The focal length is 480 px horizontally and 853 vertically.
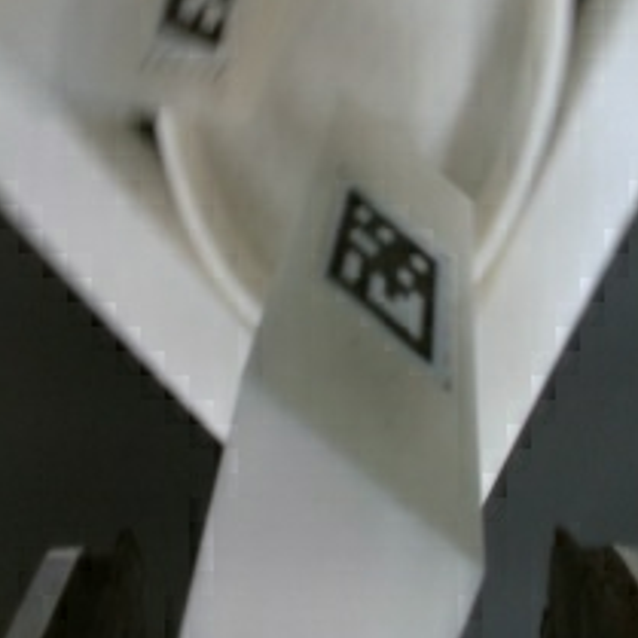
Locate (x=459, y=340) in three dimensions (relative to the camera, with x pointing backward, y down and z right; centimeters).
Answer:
(-8.4, 0.2, 2.4)

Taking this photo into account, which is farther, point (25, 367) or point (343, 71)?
point (25, 367)

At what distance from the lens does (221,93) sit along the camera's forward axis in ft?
0.331

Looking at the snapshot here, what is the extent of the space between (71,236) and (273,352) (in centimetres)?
8.8

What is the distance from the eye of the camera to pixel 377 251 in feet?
0.287

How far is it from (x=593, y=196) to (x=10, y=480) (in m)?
0.197

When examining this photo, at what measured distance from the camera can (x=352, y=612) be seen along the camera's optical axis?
6.6 centimetres

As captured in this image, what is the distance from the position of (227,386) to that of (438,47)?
0.257 feet

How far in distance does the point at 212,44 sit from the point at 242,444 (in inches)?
1.97

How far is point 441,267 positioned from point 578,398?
0.089m

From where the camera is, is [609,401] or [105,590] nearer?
[105,590]

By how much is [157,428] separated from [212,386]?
0.155 ft

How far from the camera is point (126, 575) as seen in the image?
78 mm

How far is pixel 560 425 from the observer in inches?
6.22

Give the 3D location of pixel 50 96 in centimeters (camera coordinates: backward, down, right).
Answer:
(-6.2, -1.6, -3.4)

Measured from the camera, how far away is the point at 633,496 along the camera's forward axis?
0.160 meters

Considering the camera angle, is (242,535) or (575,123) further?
(575,123)

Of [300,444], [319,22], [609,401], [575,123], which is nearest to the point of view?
[300,444]

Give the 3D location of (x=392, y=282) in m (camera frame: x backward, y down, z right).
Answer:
(-0.085, -0.004, 0.013)

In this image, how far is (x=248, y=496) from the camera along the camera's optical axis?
0.212ft

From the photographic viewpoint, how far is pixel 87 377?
0.554 feet

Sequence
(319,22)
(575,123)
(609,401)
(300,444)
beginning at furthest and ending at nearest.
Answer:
(609,401) → (319,22) → (575,123) → (300,444)

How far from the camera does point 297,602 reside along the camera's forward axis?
67mm
